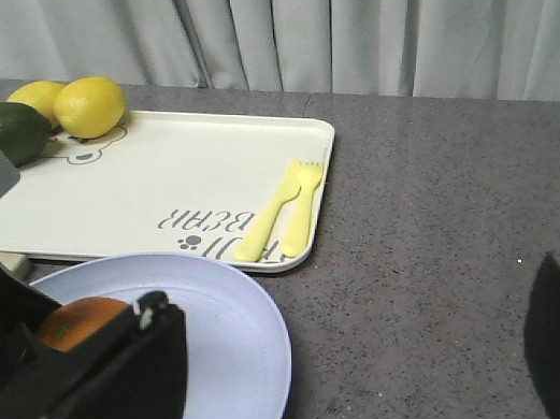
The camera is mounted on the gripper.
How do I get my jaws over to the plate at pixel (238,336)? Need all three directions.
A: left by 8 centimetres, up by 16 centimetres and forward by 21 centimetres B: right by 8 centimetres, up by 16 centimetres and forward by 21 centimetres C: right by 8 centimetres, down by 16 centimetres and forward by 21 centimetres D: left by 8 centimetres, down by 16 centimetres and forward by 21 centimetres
D
